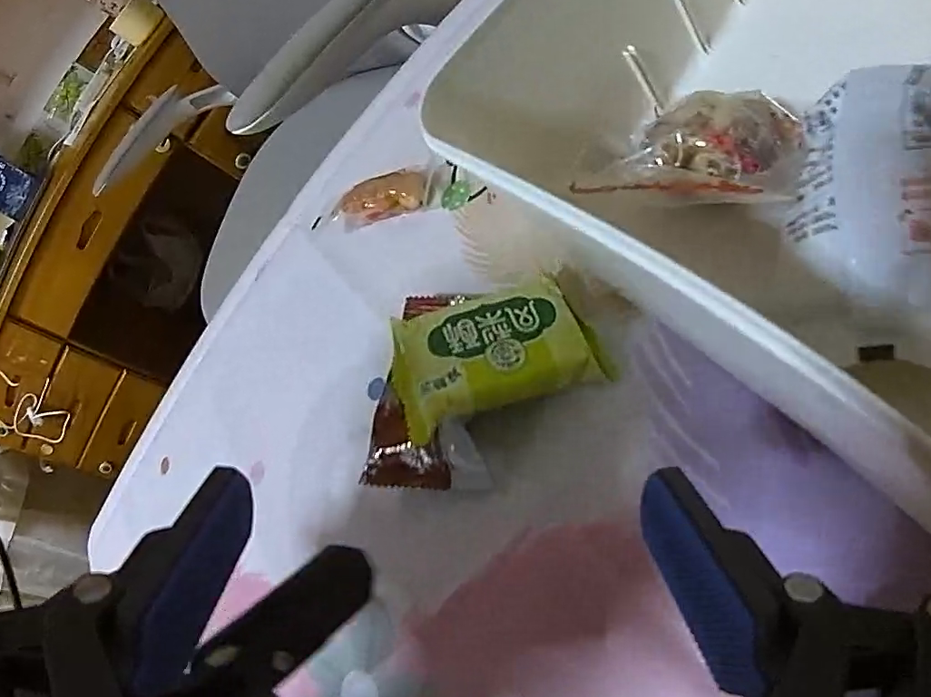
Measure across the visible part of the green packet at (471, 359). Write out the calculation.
Physical span ≈ 6.7 cm
Opposite edges: (395, 387), (580, 321)
Apparent span = sqrt((580 - 395)^2 + (387 - 321)^2) = 196 px
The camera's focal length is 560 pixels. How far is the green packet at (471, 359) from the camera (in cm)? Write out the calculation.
Distance from the camera = focal length * physical span / apparent span = 560 * 6.7 / 196 = 19.1 cm
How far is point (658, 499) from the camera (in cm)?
10.6
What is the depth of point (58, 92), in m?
1.142
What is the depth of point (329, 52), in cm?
39.4
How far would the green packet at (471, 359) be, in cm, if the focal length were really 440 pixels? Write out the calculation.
Distance from the camera = focal length * physical span / apparent span = 440 * 6.7 / 196 = 15.0 cm
